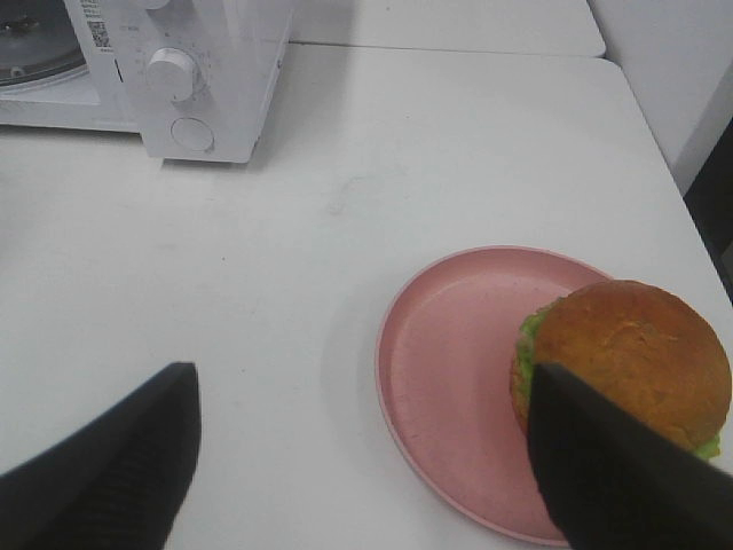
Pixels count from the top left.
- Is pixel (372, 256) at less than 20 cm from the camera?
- no
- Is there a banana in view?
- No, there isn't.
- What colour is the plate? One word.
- Pink
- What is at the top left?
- A white microwave
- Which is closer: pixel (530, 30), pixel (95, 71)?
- pixel (95, 71)
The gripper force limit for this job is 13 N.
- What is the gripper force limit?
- The gripper force limit is 13 N.
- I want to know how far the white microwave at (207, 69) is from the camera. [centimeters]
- about 45.2 cm
